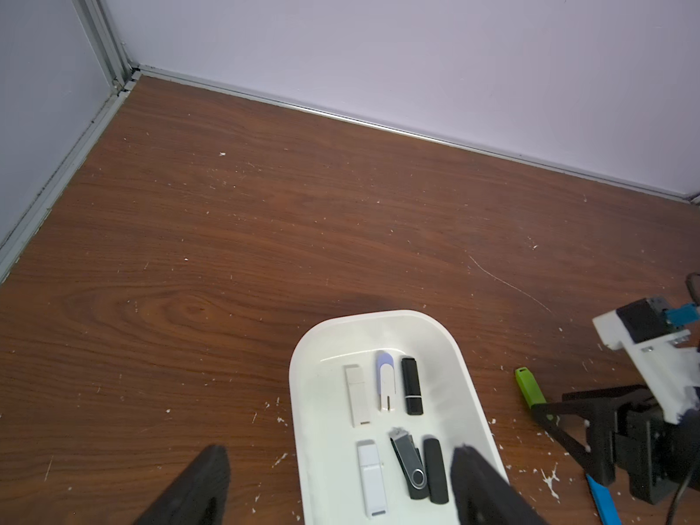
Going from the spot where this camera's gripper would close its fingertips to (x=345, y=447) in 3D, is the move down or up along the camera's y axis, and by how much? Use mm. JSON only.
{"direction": "down", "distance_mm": 110}

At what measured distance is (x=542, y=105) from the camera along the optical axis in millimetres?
536

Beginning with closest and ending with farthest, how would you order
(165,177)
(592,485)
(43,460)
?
1. (43,460)
2. (592,485)
3. (165,177)

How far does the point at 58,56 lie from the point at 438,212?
22.02 inches

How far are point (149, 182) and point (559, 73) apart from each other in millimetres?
634

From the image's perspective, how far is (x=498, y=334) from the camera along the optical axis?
378mm

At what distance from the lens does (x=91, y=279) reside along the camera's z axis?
304 millimetres

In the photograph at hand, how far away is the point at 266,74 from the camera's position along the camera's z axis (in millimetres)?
509

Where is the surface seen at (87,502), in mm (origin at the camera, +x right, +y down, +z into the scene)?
(-209, 178, 217)

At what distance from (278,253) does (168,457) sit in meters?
0.219

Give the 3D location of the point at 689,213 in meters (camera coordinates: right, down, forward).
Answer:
(0.700, -0.094, 0.636)

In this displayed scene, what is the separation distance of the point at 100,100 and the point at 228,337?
43.4cm

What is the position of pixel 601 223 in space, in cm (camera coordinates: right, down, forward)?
(45.1, -6.5, 54.8)

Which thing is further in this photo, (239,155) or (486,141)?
(486,141)

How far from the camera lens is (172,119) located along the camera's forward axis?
44.5 centimetres

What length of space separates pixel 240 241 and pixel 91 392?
0.652 ft

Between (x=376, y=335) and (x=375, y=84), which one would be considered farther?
(x=375, y=84)

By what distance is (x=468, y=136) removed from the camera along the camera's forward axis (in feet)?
1.919

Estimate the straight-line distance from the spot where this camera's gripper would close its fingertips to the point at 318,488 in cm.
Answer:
20.9

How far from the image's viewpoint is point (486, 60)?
0.485 meters

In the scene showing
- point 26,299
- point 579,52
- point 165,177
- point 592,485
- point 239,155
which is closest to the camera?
point 26,299

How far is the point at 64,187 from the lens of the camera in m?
0.353

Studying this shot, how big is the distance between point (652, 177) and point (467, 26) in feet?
1.702

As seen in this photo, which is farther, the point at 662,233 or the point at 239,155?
the point at 662,233

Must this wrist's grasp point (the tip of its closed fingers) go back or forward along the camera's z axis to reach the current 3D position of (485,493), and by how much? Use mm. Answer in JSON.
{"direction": "back", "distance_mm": 24}

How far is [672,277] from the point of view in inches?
20.44

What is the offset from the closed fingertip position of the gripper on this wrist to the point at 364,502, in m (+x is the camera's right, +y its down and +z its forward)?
(0.015, 0.146, 0.162)
